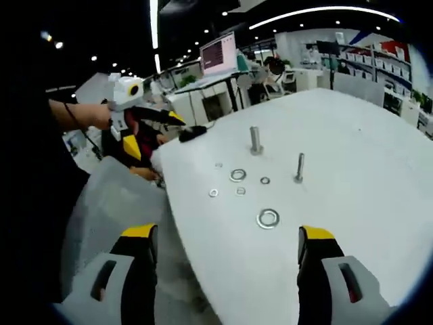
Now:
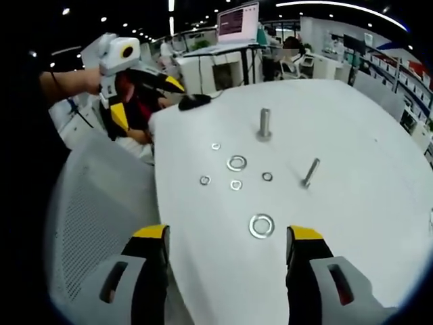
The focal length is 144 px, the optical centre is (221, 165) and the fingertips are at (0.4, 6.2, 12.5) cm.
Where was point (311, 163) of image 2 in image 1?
[298, 158]
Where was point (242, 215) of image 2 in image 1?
[249, 213]
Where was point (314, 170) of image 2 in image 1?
[301, 163]
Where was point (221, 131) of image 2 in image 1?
[220, 153]
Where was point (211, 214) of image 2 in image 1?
[222, 217]
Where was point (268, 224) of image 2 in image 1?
[274, 216]
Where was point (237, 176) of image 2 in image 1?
[240, 185]
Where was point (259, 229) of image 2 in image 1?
[266, 222]
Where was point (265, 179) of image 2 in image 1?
[264, 183]
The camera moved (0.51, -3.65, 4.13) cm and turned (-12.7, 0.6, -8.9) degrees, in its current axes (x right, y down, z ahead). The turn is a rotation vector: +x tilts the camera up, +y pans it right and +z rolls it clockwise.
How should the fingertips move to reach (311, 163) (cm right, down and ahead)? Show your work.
Match in image 1: (298, 158)
Lens distortion: too large to triangulate
Estimated depth: about 23.1 cm
Right of the camera: about 16.8 cm
Down from the camera: about -0.4 cm
Offset = (right, down, depth) - fingertips = (16.8, -0.4, 23.1) - (0.4, 6.2, 12.5) = (16.4, -6.6, 10.6) cm
Would the fingertips close on that exact spot? no
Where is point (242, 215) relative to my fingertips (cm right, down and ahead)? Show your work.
Match in image 1: (249, 213)
Lens distortion: small
With the camera's turn undone = (249, 213) rotated by (12.7, -0.6, 8.9) degrees = (241, 183)
Disparity in y = 183 - 215 = -32 px
Pixels from centre = 183 - 165 = 18 px
Depth = (focal length * move down - pixels from centre * move ahead) / disparity = (144 * (-3.65) - 18 * 4.13) / (-32) = (-525.6 - 74.34) / (-32) = -599.94 / (-32) = 18.7 cm
Right of the camera: about 2.9 cm
Down from the camera: about 6.8 cm
Offset = (right, down, depth) - fingertips = (2.9, 6.8, 18.7) - (0.4, 6.2, 12.5) = (2.5, 0.6, 6.2) cm
Would the fingertips close on that exact spot? no
